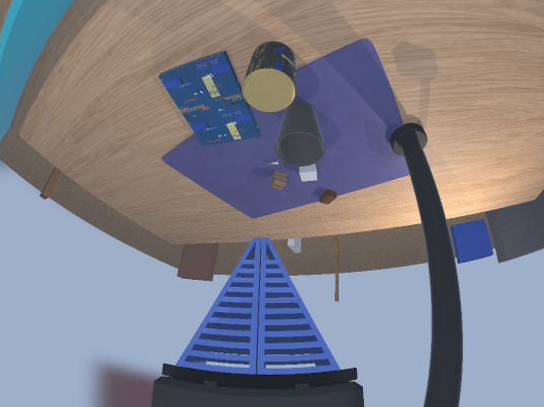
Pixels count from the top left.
Q1. Based on this wrist cam shot, is the surface at x=164, y=52 left of where the TCP is now?
1: Yes
2: No
A1. 1: Yes

Q2. What is the remaining forward travel for the fingers to reach the cup?
1: 31 cm
2: 121 cm
3: 61 cm
4: 237 cm
A2. 1: 31 cm

Q3. Give the along-axis distance from the fingertip plane to the surface at x=164, y=52.
1: 317 cm
2: 73 cm
3: 35 cm
4: 152 cm
A3. 3: 35 cm

